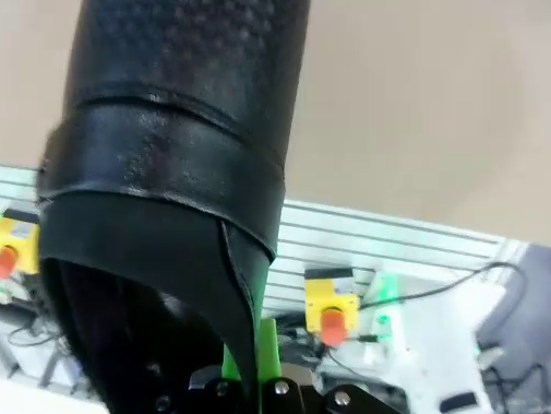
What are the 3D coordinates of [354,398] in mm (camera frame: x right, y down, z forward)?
(22, 52, 99)

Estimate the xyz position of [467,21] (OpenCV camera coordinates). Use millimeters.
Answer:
(139, -133, 240)

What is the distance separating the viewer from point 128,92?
0.088 m

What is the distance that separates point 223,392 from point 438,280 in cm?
55.0

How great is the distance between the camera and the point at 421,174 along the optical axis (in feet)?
1.043

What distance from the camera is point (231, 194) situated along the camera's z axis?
85 millimetres

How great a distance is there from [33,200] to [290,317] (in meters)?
0.452

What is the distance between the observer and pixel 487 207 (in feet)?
1.097

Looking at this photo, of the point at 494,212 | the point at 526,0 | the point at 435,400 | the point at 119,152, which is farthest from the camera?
the point at 435,400

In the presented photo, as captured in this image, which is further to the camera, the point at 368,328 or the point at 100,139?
the point at 368,328

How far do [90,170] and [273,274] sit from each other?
52.4 cm

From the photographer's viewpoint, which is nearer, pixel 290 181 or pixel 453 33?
pixel 453 33

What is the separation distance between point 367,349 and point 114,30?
66.6 cm

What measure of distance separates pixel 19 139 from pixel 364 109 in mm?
297

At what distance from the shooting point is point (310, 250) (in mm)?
556

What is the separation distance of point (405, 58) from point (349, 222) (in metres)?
0.292

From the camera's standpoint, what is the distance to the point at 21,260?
1.669 feet

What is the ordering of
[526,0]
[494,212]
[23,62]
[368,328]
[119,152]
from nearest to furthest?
[119,152] < [526,0] < [23,62] < [494,212] < [368,328]

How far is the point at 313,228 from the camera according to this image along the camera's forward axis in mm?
533

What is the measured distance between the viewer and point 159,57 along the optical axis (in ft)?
0.293

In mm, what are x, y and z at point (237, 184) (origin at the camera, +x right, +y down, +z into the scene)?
(-8, -5, 88)

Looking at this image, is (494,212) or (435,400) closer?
(494,212)

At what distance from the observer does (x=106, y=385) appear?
11.4cm
